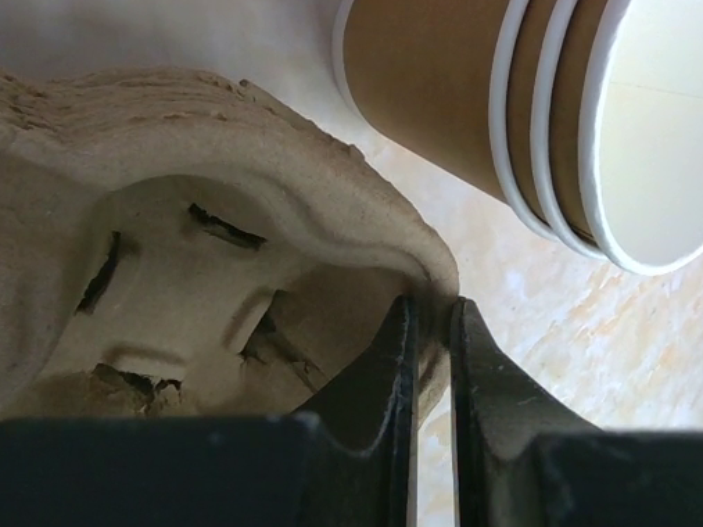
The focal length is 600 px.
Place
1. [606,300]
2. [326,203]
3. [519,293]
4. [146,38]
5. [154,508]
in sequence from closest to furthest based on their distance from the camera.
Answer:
[154,508] < [326,203] < [146,38] < [519,293] < [606,300]

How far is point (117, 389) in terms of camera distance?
5.95 inches

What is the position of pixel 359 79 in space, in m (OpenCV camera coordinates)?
(0.003, -0.058, 0.189)

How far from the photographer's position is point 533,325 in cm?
32.4

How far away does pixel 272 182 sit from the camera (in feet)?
0.356

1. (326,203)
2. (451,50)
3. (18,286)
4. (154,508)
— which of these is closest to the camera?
(154,508)

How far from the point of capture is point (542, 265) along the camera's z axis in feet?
1.016

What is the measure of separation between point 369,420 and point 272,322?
89 mm

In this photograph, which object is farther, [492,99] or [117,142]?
[492,99]

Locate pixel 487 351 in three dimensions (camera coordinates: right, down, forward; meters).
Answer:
(0.024, 0.015, 0.103)

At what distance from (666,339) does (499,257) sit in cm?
23.1

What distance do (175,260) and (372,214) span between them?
5.5 cm

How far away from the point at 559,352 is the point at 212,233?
262mm

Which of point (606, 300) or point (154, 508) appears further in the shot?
point (606, 300)

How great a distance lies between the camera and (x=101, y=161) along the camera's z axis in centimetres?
9.0

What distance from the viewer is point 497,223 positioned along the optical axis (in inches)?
10.91

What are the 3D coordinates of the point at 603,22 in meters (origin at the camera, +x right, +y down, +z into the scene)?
(0.047, -0.045, 0.105)

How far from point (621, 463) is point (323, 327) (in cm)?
12.4

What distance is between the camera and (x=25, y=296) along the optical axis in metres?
0.091

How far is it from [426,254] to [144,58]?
10.1 cm

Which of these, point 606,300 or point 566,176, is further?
point 606,300

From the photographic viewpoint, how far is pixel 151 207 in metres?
0.142

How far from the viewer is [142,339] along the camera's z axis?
15.2cm
